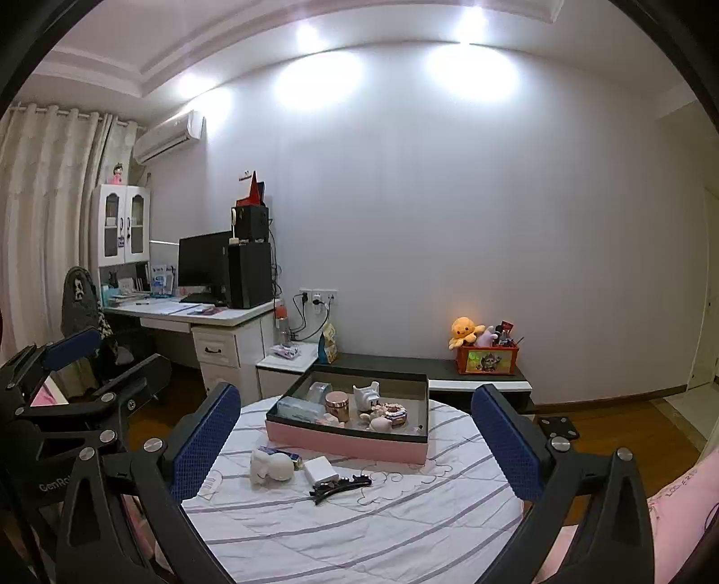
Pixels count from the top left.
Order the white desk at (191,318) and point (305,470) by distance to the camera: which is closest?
point (305,470)

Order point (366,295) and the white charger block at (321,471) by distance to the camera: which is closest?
the white charger block at (321,471)

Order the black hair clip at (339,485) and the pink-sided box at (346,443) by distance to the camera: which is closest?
the black hair clip

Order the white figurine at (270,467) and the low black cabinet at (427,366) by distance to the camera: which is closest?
the white figurine

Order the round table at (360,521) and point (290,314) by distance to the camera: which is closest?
the round table at (360,521)

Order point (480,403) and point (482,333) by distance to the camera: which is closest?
point (480,403)

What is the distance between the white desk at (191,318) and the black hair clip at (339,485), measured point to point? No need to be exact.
approximately 50 inches

